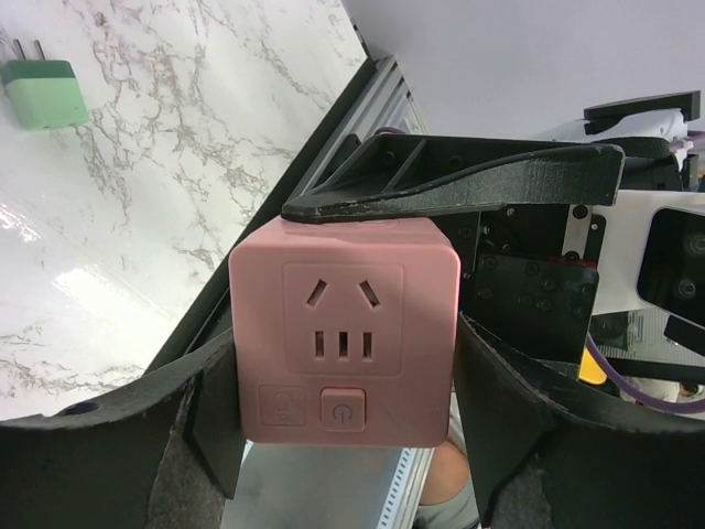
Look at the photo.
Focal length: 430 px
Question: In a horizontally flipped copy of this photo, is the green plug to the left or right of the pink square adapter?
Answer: right

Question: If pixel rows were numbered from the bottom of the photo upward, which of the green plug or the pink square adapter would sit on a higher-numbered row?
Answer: the green plug

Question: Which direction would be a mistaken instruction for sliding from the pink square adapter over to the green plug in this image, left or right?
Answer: right

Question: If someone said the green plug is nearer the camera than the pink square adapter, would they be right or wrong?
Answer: wrong

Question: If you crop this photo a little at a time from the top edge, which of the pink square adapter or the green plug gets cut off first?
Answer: the green plug

